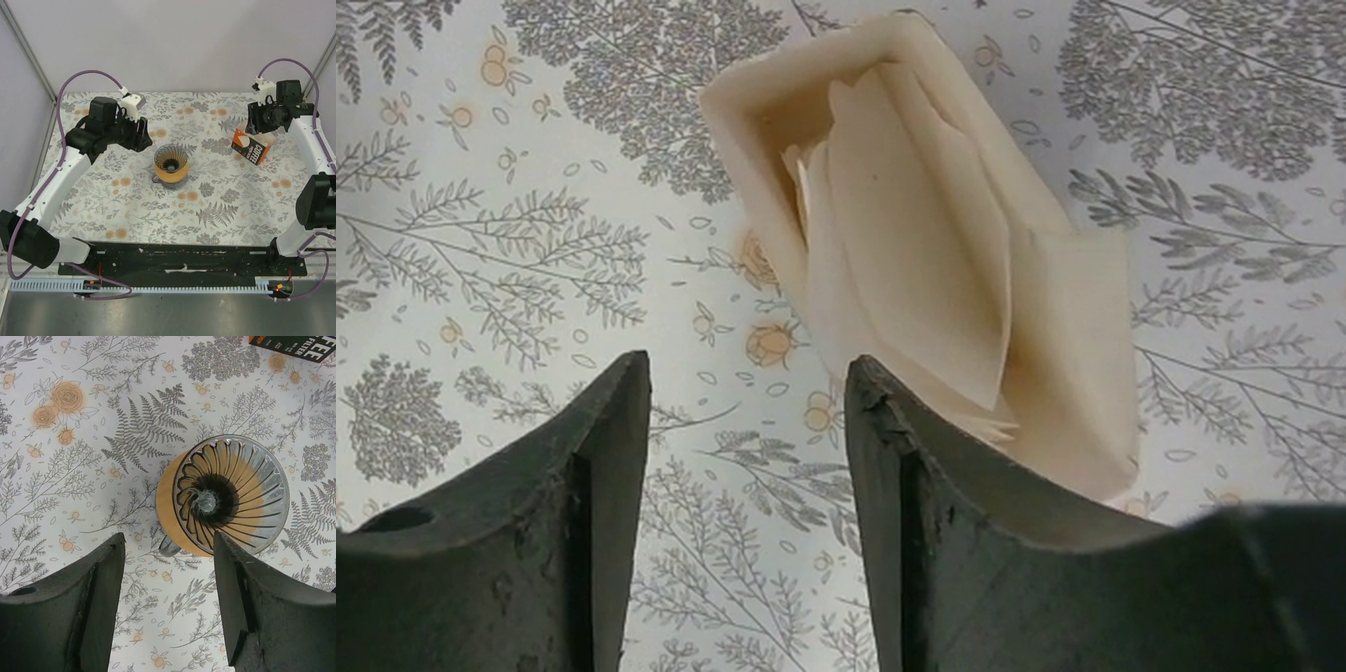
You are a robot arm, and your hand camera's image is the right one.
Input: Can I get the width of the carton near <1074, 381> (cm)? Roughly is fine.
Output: 7 cm
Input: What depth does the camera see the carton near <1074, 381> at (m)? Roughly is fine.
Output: 0.20 m
